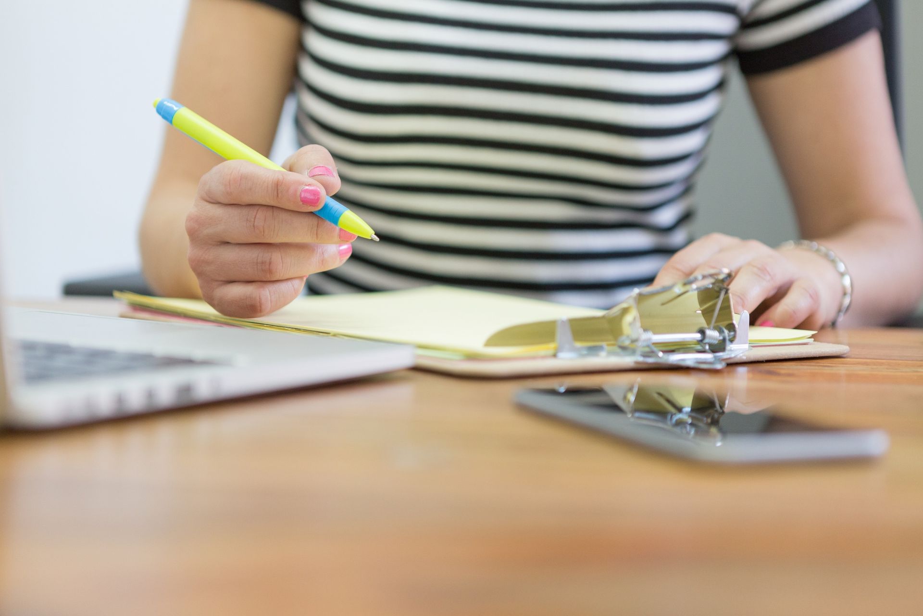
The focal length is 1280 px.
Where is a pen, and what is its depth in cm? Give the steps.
Location: (250, 154)
Opposite edges: (154, 101), (378, 239)
Size in the image = √((378 - 154)² + (239 - 101)²) = 263 px
Actual size ≈ 11.5 cm
Distance = focal length · actual size / size in the image = 1280 · 11.5 / 263 = 56.0 cm
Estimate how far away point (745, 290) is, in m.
0.556
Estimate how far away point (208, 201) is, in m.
0.555
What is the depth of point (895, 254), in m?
0.733
